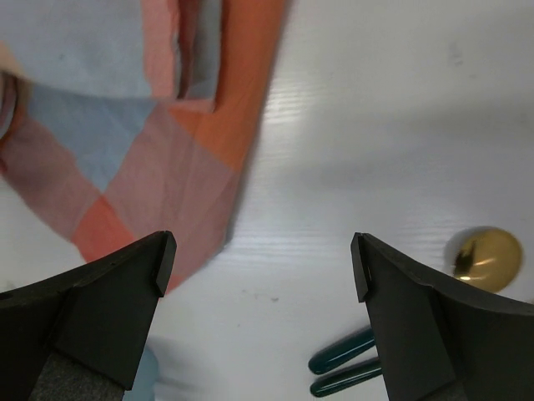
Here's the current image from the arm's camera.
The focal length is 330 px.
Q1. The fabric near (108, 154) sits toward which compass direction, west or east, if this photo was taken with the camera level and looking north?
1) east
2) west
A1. 2

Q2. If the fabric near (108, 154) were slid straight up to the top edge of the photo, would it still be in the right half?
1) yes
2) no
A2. 2

